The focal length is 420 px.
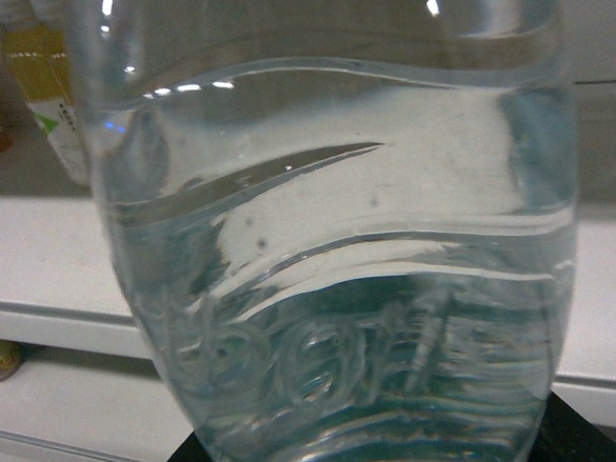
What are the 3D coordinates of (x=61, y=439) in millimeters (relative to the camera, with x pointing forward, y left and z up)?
(572, 327, -278)

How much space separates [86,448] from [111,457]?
40 millimetres

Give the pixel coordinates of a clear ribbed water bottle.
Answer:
[330, 239]

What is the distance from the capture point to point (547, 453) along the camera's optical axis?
0.209 ft

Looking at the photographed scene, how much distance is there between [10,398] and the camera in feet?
2.098

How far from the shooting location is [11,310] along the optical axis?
0.356 metres

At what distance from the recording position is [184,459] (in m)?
0.078

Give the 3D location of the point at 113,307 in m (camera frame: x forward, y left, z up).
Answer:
(0.321, 0.145, -0.058)

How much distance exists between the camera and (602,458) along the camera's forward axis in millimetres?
60

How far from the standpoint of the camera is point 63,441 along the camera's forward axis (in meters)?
0.570

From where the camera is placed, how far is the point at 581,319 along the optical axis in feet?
0.887

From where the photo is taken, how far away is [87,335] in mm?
333
